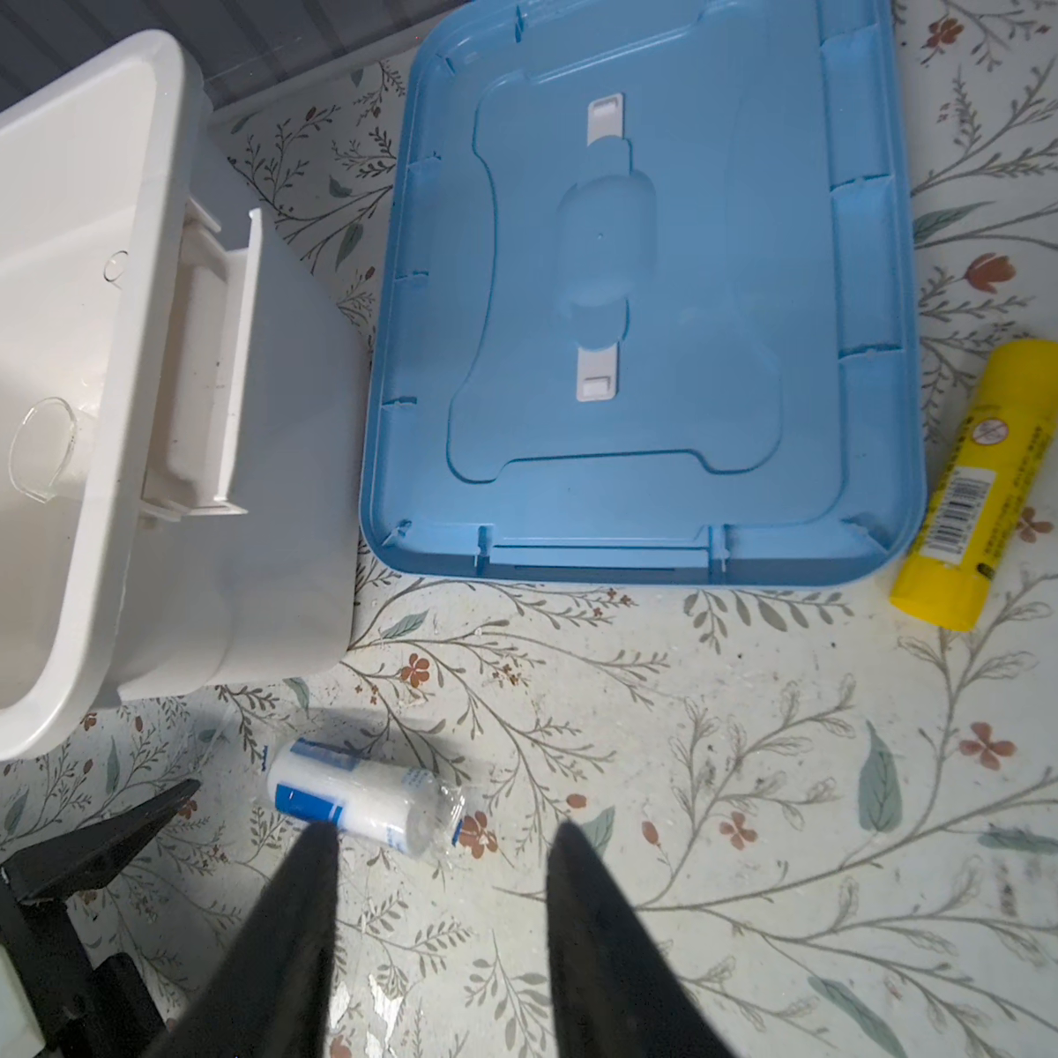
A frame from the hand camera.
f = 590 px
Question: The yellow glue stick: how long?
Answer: about 9.9 cm

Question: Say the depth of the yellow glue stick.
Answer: about 20.1 cm

